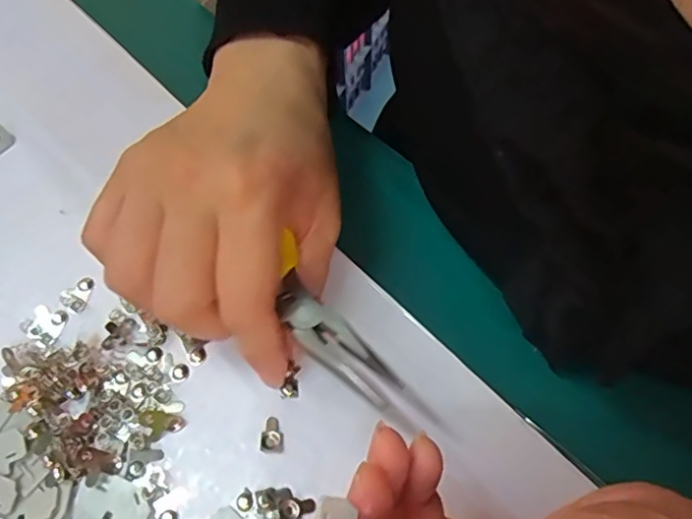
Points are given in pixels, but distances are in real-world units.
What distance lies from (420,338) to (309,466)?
69mm

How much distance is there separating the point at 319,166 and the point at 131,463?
13.6 centimetres

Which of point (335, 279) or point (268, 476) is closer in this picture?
point (268, 476)

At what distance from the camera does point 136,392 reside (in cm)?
24.0

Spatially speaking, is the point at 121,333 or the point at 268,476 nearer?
the point at 268,476

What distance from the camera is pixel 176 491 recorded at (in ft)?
0.731

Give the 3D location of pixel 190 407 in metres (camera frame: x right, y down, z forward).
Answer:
(-0.063, 0.060, 0.238)

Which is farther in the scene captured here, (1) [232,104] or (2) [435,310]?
(2) [435,310]

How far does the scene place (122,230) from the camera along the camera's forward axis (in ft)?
0.698

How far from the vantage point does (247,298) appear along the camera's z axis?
20.4 centimetres

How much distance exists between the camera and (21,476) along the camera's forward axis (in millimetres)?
222

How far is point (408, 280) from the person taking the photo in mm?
289

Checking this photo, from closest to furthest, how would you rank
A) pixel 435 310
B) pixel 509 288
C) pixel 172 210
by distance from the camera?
pixel 172 210 < pixel 509 288 < pixel 435 310

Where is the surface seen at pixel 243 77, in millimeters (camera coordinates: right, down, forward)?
(-44, -77, 249)

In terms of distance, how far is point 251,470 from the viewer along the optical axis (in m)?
0.225

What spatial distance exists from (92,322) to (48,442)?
52 mm

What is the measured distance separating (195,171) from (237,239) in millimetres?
29

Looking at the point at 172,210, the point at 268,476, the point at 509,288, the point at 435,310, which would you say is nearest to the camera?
the point at 172,210

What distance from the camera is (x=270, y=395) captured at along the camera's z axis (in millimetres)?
239

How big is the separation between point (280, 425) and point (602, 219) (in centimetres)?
14.0

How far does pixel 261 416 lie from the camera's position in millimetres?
235

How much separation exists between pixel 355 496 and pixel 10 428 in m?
0.151

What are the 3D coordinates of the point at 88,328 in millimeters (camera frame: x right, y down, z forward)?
(-111, 30, 254)
